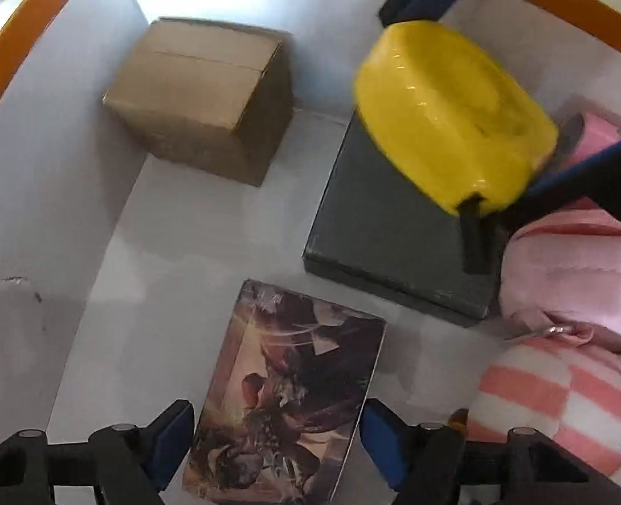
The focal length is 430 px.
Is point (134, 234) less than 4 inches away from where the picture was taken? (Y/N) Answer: N
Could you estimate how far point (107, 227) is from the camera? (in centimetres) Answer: about 20.3 centimetres
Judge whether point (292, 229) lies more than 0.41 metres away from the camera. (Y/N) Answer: N
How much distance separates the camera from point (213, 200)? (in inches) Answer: about 8.0 inches
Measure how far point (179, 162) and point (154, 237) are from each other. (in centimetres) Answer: about 4.0 centimetres
